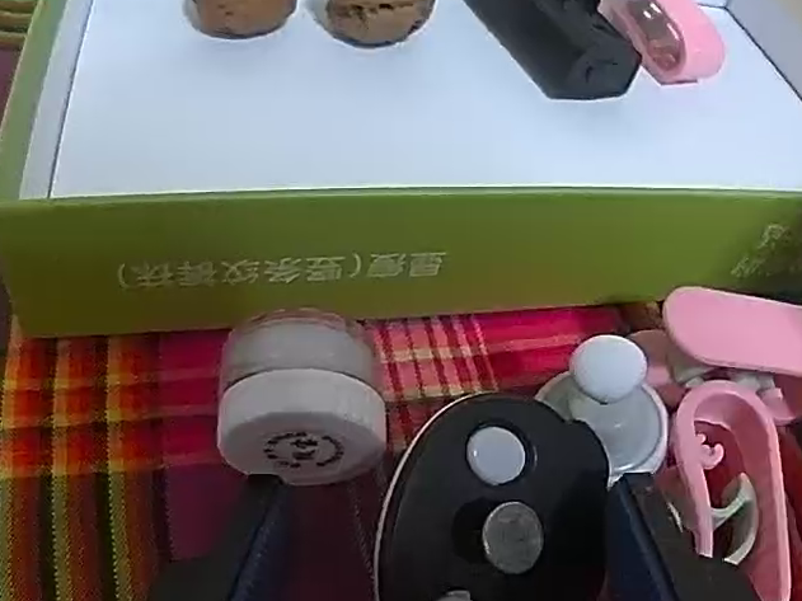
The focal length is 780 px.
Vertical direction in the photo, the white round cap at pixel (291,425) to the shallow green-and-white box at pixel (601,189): up.
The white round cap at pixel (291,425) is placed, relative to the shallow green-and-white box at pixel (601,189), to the left in this shot.
